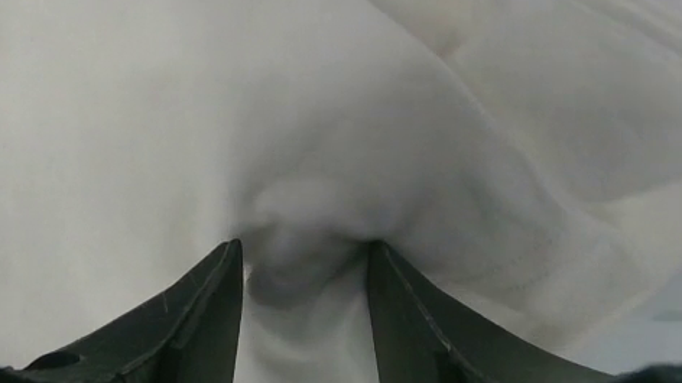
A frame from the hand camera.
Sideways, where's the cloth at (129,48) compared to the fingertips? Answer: Left by 4.4 centimetres.
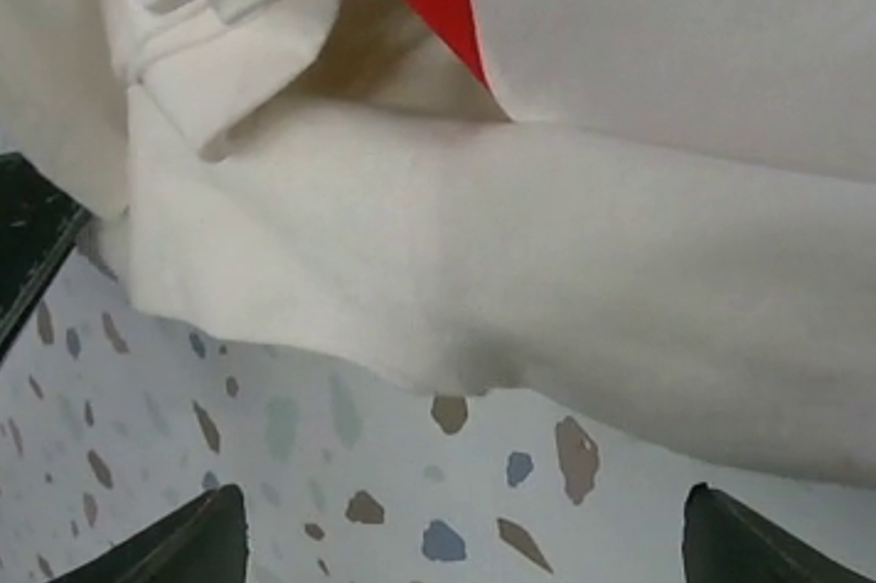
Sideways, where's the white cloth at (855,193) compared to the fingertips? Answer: Right by 4.9 centimetres.
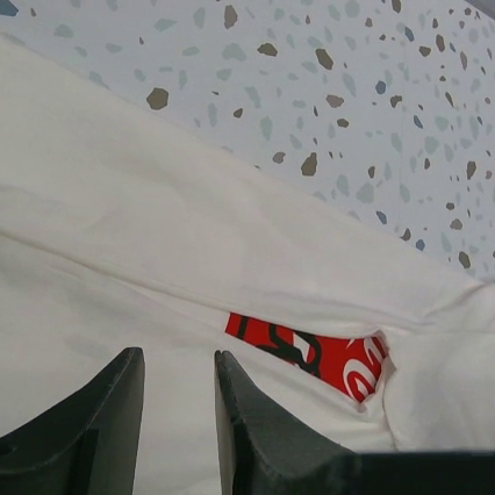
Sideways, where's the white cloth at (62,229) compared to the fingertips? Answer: Left by 7.9 centimetres.
